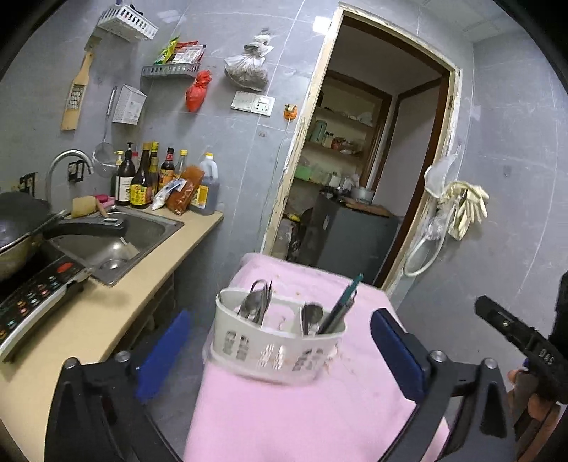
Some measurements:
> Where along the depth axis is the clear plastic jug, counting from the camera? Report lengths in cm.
82.2 cm
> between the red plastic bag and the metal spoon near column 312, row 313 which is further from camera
The red plastic bag
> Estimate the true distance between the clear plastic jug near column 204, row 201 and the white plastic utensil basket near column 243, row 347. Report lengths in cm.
68.2 cm
